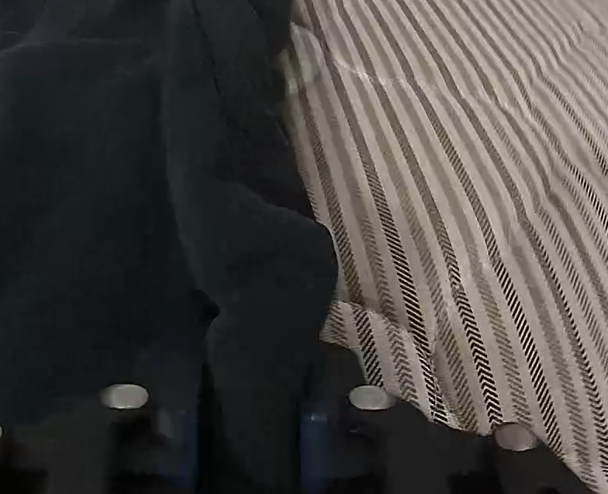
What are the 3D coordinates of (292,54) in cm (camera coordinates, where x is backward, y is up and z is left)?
(-20.1, 8.5, 0.4)

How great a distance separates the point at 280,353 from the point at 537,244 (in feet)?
0.308

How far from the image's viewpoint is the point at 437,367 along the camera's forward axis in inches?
5.11

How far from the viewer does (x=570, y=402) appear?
0.392 feet

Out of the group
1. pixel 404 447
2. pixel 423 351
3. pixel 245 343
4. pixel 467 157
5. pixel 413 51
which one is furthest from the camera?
pixel 413 51

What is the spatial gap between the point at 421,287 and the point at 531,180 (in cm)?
6.0

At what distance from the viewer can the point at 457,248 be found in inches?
5.81

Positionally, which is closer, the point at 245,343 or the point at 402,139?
the point at 245,343

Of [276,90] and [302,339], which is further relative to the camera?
[276,90]

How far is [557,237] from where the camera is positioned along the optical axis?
0.145 m

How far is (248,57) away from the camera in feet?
0.548

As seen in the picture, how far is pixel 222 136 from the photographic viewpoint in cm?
14.2

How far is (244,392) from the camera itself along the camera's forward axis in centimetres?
9.9

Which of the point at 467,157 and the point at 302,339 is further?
the point at 467,157

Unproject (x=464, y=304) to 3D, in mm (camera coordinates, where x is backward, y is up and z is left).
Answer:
(-138, -18, -48)

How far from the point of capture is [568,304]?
0.134 m

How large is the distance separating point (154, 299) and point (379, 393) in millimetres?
69

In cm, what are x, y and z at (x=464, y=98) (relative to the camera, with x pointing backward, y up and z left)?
(-18.0, 5.8, -6.6)

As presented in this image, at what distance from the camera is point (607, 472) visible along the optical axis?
107mm

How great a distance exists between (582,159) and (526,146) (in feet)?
0.081

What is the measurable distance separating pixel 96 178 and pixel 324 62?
0.367ft

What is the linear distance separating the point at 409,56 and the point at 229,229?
0.124 meters

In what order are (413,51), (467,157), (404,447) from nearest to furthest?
(404,447) < (467,157) < (413,51)
